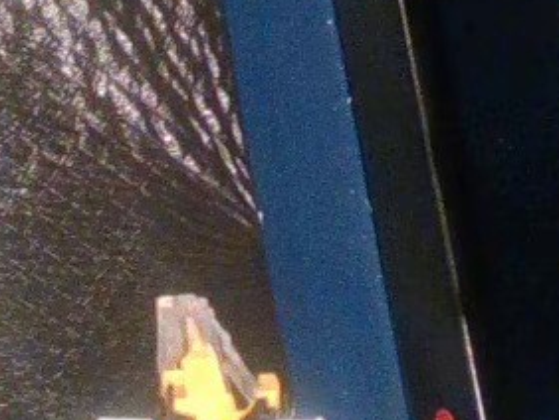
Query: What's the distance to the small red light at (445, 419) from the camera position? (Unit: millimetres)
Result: roughly 478 mm
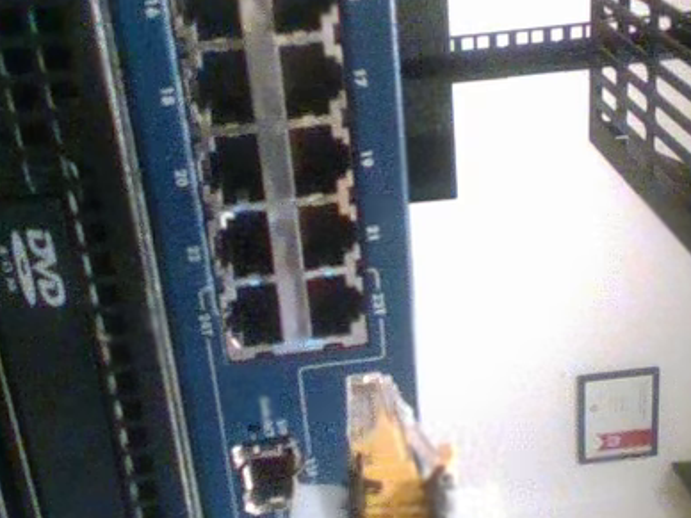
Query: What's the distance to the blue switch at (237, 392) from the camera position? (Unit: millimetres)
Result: roughly 203 mm
